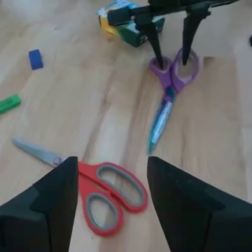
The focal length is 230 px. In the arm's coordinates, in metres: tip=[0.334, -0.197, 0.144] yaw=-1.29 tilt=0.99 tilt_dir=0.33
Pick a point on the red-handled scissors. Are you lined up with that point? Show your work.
Red-handled scissors: at (101, 189)
Where the gripper would land if lowered straight down: (113, 233)
Offset right in the picture ~ -0.011 m
Offset up in the picture ~ 0.048 m
Picture right, in the arm's axes = (cos(yaw), sin(yaw)) = (cos(-1.29), sin(-1.29)) = (0.277, -0.961)
Picture up, in the arm's axes = (-sin(yaw), cos(yaw)) = (0.961, 0.277)
Move = offset right * picture right + offset up * picture up = -0.011 * (0.277, -0.961) + 0.048 * (0.961, 0.277) = (0.043, 0.024) m
New position = tip + move = (0.334, -0.197) + (0.043, 0.024) = (0.377, -0.173) m
Distance to move = sqrt(0.043**2 + 0.024**2) = 0.049 m
Lined up (within 0.02 m)? 0.049 >= 0.02, so no
